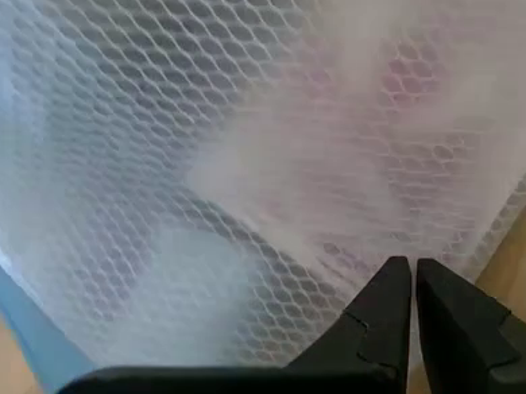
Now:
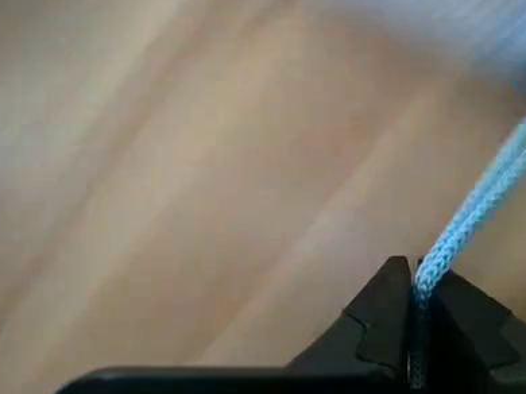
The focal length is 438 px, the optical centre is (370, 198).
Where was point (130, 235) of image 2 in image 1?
[22, 360]
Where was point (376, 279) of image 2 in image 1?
on the gripper
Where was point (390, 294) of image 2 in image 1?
on the gripper
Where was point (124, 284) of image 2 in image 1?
out of view
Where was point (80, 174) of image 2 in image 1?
out of view
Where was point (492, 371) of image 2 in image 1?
on the gripper
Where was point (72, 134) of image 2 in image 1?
out of view
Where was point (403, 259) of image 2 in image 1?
on the gripper
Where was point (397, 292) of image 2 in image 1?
on the gripper
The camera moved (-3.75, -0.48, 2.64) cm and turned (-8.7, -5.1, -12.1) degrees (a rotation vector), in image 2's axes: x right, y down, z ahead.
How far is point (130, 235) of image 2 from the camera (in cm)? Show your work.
In image 1: (22, 360)
Lens distortion: too large to triangulate
Estimated depth ~ 14.5 cm
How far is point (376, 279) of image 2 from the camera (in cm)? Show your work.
In image 1: it moves with the camera, so can't triangulate
Estimated depth ~ 8.7 cm
